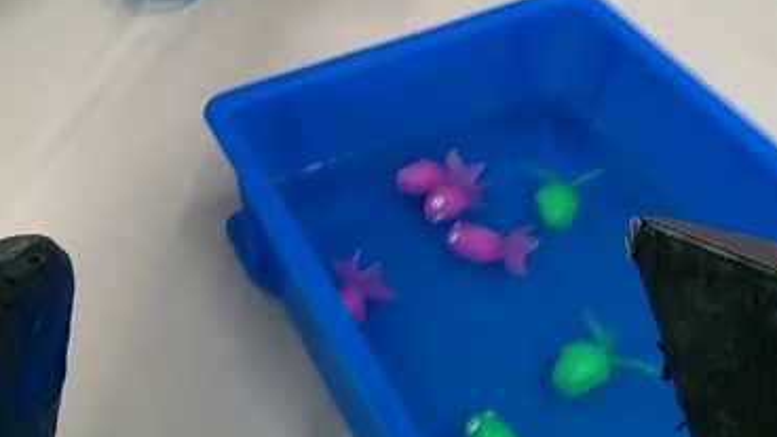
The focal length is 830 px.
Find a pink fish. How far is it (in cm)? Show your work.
Pixel: (478, 243)
Endpoints: (450, 247), (534, 250)
Size in pixels = sqrt((534 - 450)**2 + (250 - 247)**2) = 84 px
True size ~ 3.6 cm
Depth = focal length * true size / size in pixels = 830 * 3.6 / 84 = 35.6 cm
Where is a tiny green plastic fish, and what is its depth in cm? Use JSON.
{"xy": [585, 364], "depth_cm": 30.2}
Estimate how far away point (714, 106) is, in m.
0.32
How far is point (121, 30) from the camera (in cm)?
48.5
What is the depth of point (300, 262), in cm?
27.9
